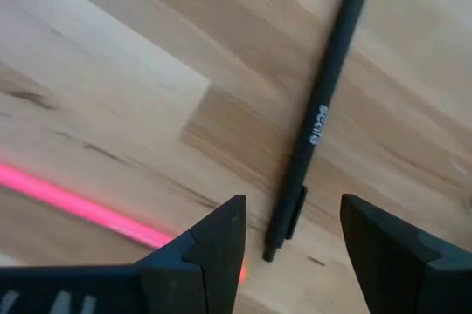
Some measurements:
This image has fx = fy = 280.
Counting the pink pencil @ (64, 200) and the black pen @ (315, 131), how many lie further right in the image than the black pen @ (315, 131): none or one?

none

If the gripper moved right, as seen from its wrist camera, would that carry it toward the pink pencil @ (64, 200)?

no

